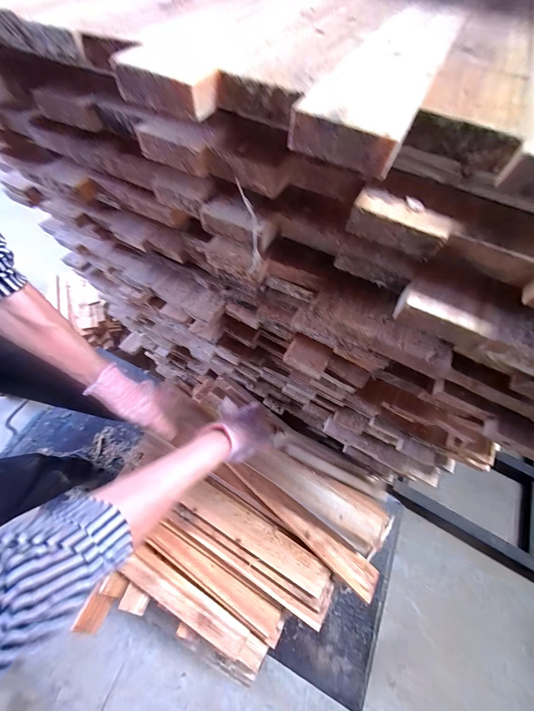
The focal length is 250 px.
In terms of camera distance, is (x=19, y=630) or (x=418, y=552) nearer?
(x=19, y=630)

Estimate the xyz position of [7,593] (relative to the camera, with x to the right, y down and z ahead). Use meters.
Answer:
(-0.166, 0.152, 0.158)

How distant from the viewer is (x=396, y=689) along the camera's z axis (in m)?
1.178

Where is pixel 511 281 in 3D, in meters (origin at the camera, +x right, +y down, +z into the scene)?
(0.167, -0.050, 0.168)

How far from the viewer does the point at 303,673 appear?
644 millimetres

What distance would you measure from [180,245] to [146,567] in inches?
29.50

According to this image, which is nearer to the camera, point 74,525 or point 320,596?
point 74,525

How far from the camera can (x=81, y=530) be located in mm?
200

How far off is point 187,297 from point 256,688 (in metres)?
1.797

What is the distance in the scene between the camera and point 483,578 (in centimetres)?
138.6

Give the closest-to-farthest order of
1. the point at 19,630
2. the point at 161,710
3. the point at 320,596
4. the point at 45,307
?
the point at 19,630
the point at 45,307
the point at 320,596
the point at 161,710

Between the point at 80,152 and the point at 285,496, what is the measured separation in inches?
26.02

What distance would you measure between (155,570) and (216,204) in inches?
31.81

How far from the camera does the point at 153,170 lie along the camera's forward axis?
0.231m

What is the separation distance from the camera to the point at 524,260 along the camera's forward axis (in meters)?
0.154

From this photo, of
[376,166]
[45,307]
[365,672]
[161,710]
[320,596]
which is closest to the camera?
[376,166]

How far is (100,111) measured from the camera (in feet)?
0.711

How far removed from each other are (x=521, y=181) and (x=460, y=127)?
0.048 m

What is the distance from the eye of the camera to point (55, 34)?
18.6cm

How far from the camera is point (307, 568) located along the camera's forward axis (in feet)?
1.757

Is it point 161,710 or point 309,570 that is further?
point 161,710

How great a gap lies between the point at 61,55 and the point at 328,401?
55.7 cm

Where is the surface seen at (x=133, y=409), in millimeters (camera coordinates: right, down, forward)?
(-189, 77, 350)
